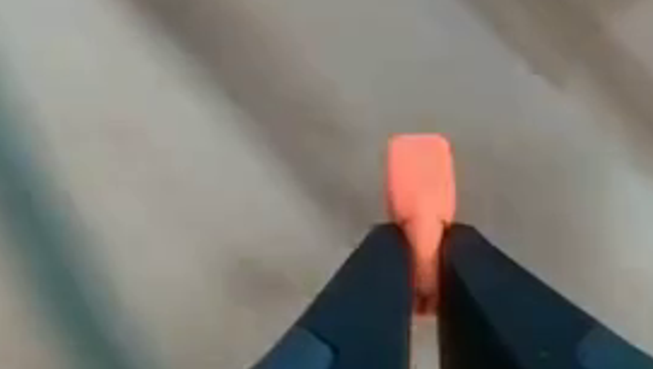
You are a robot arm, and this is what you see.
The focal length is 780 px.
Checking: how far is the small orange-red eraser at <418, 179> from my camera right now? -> About 4.4 inches from the camera.
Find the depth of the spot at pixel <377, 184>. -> The camera is 5.1 inches from the spot at pixel <377, 184>.
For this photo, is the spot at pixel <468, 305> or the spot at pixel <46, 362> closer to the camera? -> The spot at pixel <468, 305> is nearer.
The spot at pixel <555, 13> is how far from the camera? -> Roughly 5.1 inches from the viewpoint.
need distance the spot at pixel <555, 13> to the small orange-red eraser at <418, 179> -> About 1.6 inches, straight-line.
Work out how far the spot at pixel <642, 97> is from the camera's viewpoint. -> Around 5.0 inches.
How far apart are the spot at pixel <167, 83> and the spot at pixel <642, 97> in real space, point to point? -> It's about 3.2 inches.
